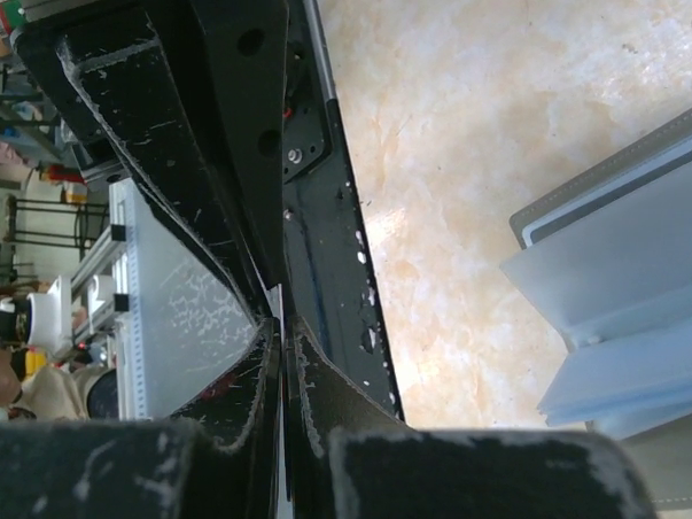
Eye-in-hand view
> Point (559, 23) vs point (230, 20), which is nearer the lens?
point (230, 20)
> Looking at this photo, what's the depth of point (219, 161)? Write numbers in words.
six inches
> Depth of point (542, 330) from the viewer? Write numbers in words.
eleven inches
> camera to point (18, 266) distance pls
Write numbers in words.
one hundred forty-one inches
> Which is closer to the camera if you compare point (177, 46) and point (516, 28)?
point (177, 46)
